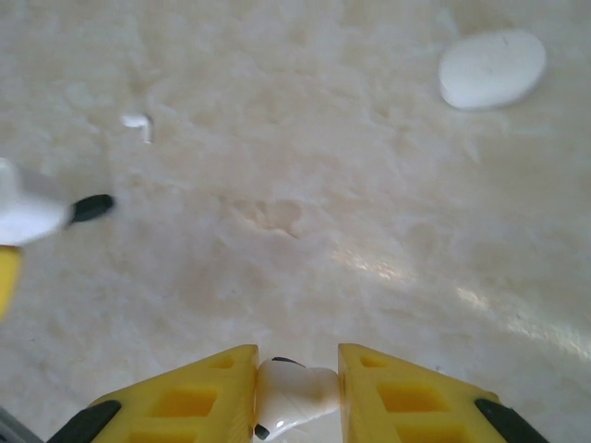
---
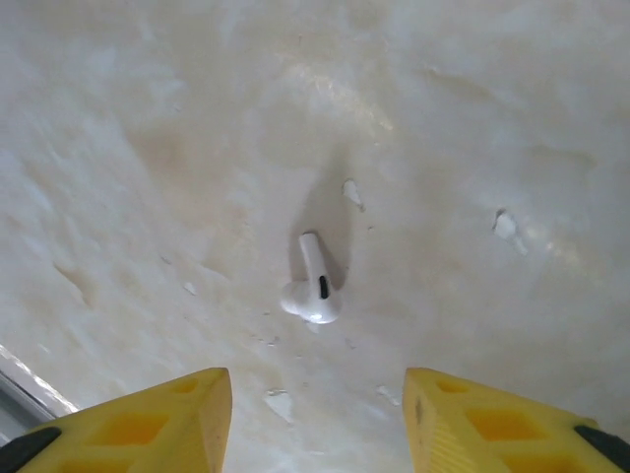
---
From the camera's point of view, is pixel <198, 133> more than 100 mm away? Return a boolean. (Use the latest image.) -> true
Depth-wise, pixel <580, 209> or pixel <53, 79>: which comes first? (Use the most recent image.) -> Pixel <580, 209> is the nearer one.
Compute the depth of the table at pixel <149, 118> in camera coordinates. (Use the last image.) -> Close to 150 mm.
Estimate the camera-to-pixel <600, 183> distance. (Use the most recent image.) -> Roughly 115 mm from the viewpoint.
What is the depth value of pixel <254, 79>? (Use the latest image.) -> Somewhere near 135 mm.
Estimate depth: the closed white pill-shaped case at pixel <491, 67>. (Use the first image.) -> Looks like 219 mm.
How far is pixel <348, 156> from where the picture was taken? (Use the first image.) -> Maybe 270 mm.
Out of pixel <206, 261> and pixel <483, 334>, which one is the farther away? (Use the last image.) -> It's pixel <206, 261>.
